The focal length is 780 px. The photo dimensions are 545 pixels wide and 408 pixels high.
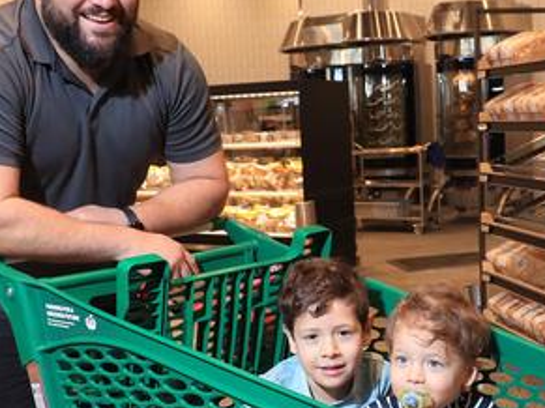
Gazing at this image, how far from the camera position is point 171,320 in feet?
4.57

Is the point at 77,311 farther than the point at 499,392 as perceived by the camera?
No

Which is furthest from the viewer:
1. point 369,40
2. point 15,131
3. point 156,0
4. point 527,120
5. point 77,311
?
point 156,0

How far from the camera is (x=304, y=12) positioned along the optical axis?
35.3ft

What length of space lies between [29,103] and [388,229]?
24.5ft

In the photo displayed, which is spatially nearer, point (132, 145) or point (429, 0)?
point (132, 145)

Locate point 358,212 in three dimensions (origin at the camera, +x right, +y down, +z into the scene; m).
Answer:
(0.98, 0.10, 8.81)

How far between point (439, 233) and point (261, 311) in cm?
707

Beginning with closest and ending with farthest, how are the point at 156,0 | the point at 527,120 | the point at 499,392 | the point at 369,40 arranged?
the point at 499,392 → the point at 527,120 → the point at 369,40 → the point at 156,0

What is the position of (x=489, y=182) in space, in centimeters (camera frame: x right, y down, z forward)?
(112, -11, 397)

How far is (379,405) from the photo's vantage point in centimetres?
133

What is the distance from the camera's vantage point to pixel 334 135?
5.47 metres

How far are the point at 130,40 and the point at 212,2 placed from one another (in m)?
10.7

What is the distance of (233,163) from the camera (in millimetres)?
6061

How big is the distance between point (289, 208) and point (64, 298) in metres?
4.74

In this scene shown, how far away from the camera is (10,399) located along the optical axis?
1.77 m

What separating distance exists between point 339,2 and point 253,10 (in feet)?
6.96

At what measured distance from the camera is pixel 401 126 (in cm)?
891

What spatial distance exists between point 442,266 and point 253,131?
1993 mm

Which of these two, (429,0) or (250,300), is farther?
(429,0)

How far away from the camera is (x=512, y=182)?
12.4 ft

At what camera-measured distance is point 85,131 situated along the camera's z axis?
1.66 metres

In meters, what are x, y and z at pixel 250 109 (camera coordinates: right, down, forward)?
(-0.16, -0.69, 5.79)
